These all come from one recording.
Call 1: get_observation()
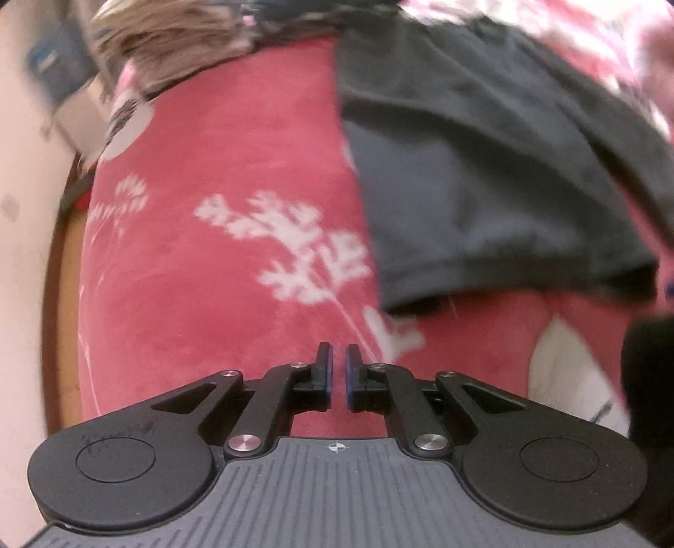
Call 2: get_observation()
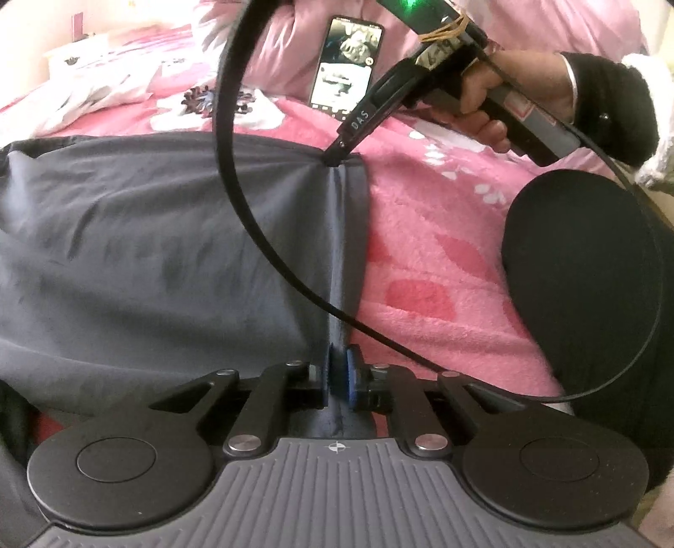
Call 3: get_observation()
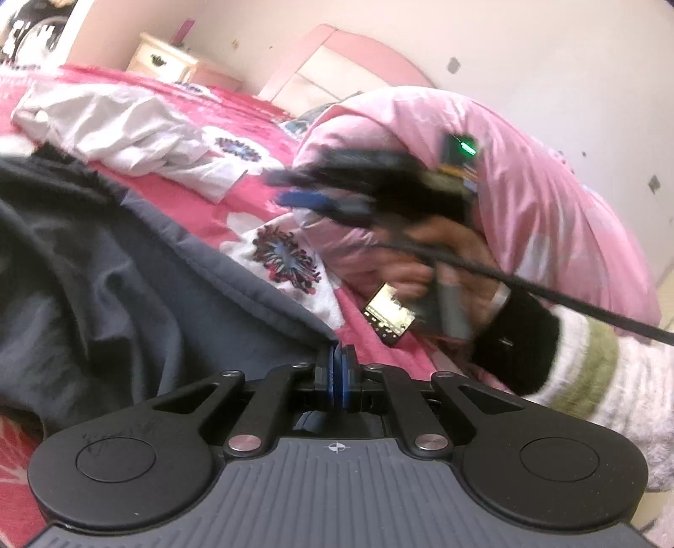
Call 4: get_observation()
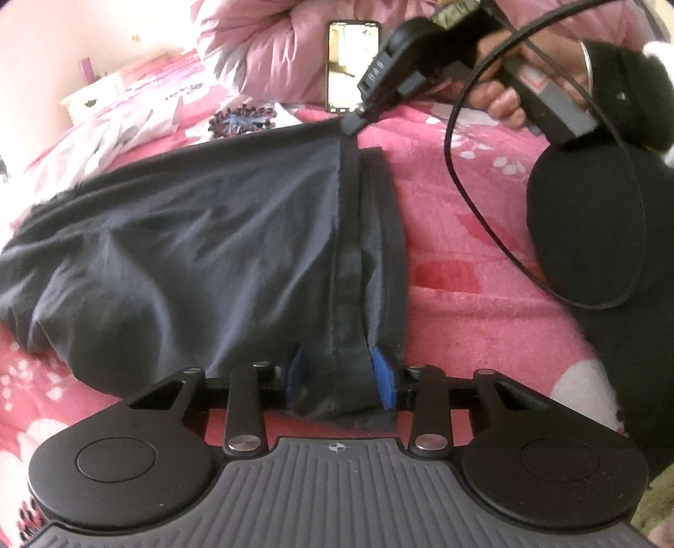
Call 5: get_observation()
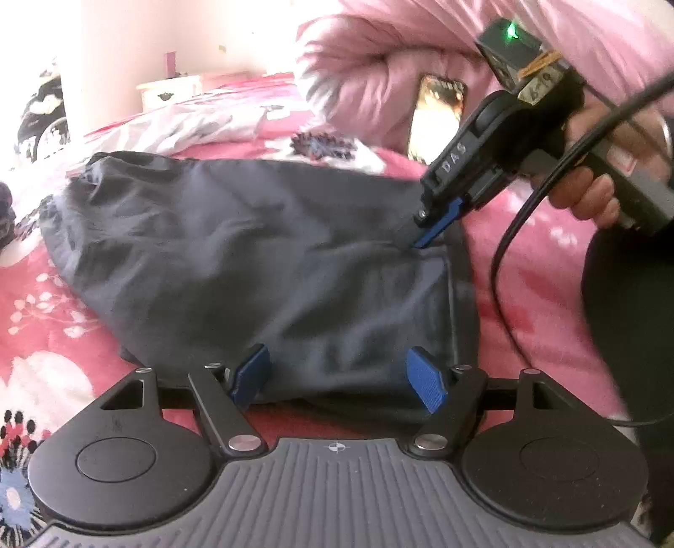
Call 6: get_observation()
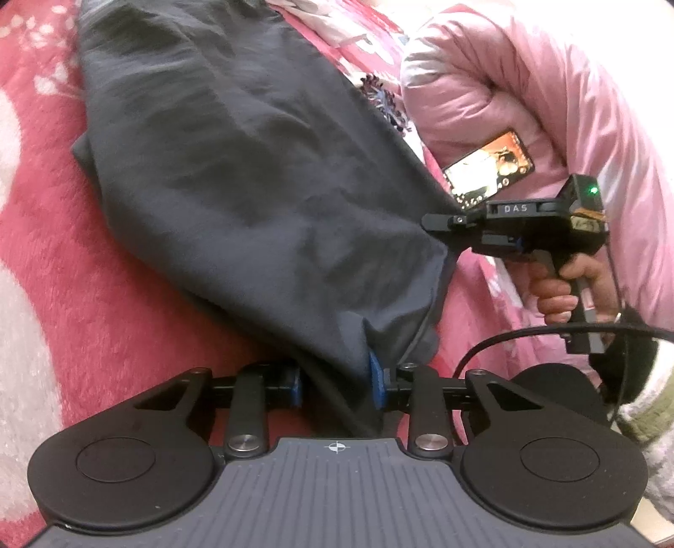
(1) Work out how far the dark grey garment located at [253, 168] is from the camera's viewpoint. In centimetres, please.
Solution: Around 14.1 cm.
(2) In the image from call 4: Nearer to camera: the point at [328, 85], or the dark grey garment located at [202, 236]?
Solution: The dark grey garment located at [202, 236].
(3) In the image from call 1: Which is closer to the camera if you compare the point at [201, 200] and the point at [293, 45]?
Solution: The point at [201, 200].
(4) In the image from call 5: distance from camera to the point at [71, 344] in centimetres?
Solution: Around 16.3 cm.
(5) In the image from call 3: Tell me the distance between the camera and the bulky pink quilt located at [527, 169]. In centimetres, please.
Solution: Around 35.7 cm.
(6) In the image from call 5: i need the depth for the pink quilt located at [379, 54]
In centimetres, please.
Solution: Around 41.7 cm.
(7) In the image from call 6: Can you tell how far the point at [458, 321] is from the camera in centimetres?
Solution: Around 27.9 cm.
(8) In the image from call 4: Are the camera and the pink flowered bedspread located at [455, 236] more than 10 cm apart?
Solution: Yes.
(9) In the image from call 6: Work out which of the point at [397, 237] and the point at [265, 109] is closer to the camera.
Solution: The point at [265, 109].
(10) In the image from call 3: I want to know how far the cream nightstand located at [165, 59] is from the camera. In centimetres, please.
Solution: Around 103.4 cm.
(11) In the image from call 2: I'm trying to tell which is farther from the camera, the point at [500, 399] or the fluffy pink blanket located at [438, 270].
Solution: The fluffy pink blanket located at [438, 270].
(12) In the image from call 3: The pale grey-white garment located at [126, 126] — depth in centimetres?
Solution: Around 35.9 cm.
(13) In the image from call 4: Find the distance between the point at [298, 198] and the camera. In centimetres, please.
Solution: Around 24.8 cm.
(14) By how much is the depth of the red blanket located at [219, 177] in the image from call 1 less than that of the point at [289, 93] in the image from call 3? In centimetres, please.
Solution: 101.6 cm.
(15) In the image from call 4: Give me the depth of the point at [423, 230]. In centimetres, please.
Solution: Around 24.7 cm.
